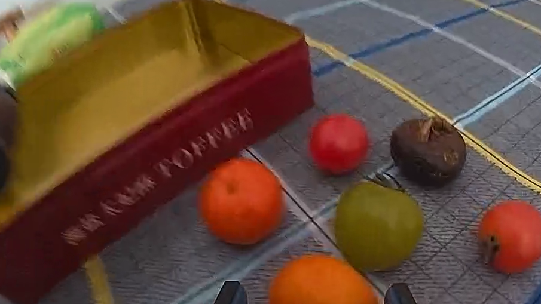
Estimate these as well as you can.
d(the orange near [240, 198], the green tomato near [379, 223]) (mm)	59
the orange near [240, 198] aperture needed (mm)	38
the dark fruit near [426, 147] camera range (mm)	176
